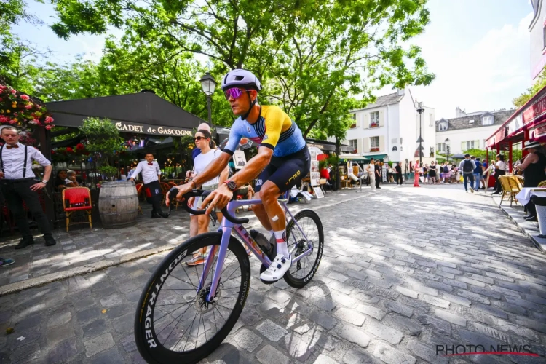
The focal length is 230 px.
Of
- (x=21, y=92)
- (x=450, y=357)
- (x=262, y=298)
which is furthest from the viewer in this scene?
(x=21, y=92)

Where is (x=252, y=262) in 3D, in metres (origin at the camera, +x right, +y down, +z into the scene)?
(-0.34, 1.32, 3.81)

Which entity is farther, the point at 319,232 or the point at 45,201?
the point at 45,201

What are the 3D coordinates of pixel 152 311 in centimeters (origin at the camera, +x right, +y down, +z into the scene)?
(-81, 87, 157)

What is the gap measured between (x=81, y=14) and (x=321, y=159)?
12.9 meters

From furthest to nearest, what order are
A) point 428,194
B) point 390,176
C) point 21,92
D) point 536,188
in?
point 390,176 > point 428,194 > point 21,92 > point 536,188

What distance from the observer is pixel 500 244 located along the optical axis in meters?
4.34

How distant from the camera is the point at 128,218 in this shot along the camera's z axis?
249 inches

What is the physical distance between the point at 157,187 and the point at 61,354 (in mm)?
6332

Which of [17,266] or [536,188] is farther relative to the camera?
[536,188]

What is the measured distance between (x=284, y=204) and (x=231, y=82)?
1565 mm

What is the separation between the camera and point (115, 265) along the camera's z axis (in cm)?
369

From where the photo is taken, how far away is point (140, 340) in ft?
4.83

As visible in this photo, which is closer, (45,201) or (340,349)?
(340,349)

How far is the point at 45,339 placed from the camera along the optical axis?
2.06m

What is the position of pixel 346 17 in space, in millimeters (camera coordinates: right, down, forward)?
(3826, -8538, 12062)

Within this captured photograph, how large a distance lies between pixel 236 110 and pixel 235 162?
6626 millimetres

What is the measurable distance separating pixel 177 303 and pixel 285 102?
52.2 ft

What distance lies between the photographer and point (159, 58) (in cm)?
1384

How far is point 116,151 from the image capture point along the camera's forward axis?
6.71 meters

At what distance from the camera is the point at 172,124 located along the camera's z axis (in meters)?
8.45

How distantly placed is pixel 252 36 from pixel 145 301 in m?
12.5

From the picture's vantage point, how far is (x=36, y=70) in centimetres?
1827
